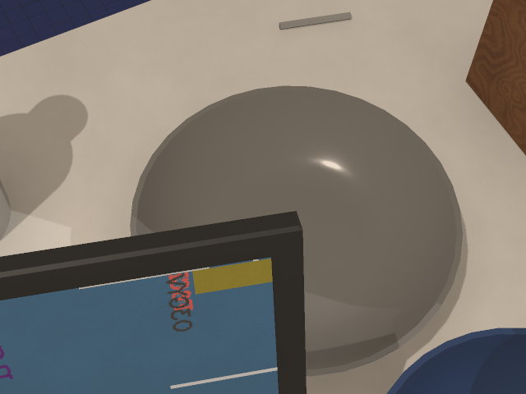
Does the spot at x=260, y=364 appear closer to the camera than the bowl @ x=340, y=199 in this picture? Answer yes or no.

yes

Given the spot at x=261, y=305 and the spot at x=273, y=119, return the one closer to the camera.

the spot at x=261, y=305

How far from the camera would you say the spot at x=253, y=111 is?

49.2 cm

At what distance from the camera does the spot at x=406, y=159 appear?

47.9 cm

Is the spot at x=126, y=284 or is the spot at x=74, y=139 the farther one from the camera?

the spot at x=74, y=139

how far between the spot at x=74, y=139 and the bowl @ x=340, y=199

15.6 cm

